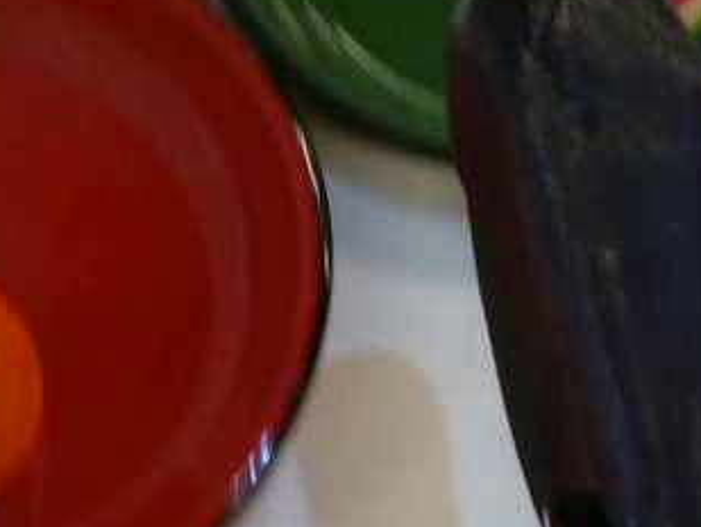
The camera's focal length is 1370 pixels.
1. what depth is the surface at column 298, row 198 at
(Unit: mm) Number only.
389
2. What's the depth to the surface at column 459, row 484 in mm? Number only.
381
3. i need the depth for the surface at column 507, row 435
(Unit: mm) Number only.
385
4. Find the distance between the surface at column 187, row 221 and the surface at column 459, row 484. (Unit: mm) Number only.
112
